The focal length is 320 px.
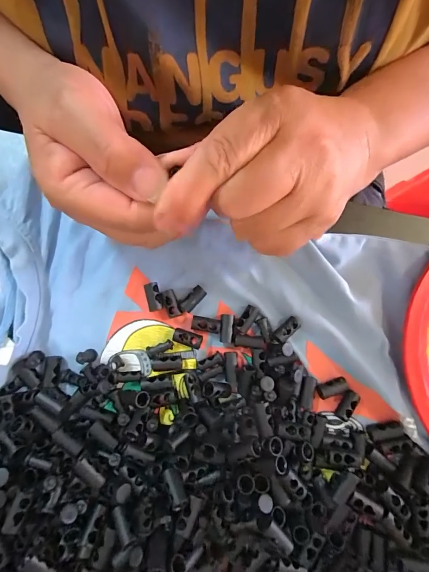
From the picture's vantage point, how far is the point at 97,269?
0.689 feet

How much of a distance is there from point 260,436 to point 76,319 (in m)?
0.13

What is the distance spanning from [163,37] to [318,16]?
3.27 inches

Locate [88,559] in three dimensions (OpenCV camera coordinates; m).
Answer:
(-0.064, 0.138, 0.166)

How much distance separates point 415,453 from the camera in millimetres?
190

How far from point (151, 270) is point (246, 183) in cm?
10.3

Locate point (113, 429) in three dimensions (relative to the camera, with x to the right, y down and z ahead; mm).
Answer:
(-60, 84, 190)

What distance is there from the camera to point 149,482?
17.4 centimetres

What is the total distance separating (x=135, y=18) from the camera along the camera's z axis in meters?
0.16

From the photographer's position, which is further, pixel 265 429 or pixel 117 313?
pixel 117 313

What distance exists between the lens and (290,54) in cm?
17.5

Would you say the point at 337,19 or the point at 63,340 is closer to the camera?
the point at 337,19

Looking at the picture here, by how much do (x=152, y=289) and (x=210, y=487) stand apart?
0.12m

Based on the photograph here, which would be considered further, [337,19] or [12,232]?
[12,232]

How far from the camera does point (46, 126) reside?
5.56 inches

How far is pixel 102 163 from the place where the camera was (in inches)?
5.36

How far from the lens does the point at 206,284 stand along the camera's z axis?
0.21 metres

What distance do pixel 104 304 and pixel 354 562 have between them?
0.20m

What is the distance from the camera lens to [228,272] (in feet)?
0.68

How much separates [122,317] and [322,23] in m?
0.20

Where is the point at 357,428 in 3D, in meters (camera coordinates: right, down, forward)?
(0.088, 0.087, 0.200)
